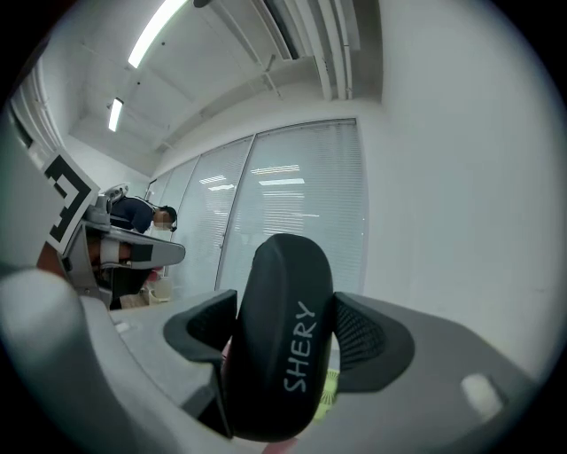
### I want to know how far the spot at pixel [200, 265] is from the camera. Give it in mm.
Roughly 1133 millimeters from the viewpoint.

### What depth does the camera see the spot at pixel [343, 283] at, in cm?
Roughly 69.4 centimeters from the viewpoint.

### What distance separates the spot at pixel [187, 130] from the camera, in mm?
It's 2191 millimeters away.

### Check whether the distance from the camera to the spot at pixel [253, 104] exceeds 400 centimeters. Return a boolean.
False

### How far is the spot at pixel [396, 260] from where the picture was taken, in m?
Approximately 0.600 meters.

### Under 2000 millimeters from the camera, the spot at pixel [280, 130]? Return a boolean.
True

